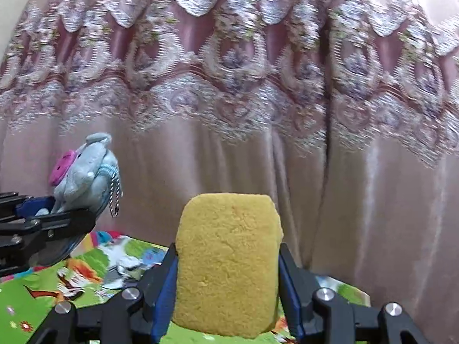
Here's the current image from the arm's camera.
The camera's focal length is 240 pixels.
How wide does the hand have to open to take the yellow sponge (millimeters)? Leave out the unit.
43
Compute the norm of the vector from the plush toy at (82, 177) to the yellow sponge at (227, 262). I need it in millimeters. Leave out the unit.
112
how far away is the plush toy from the camera in this shot
I need it in millimeters. Leave out the unit.
137
